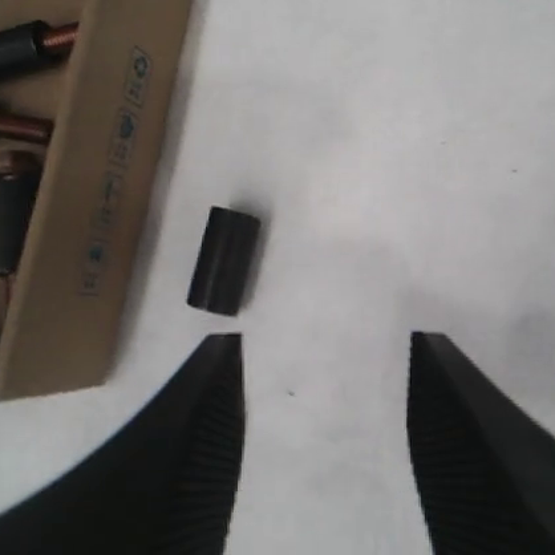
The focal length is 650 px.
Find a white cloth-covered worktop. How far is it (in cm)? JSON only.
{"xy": [530, 117], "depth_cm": 20.6}
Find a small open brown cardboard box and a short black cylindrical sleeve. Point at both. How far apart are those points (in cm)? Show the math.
Small open brown cardboard box: pixel (120, 183), depth: about 22.1 cm
Short black cylindrical sleeve: pixel (222, 260), depth: about 21.1 cm
Gap across the image: about 4.4 cm
Depth gap = 22.1 - 21.1 = 1.0 cm
Total distance = sqrt(gap across the image^2 + depth gap^2) = sqrt(4.4^2 + 1.0^2) = 4.5 cm
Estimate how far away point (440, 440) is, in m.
0.095
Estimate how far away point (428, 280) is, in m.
0.207
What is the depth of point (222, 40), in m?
0.243
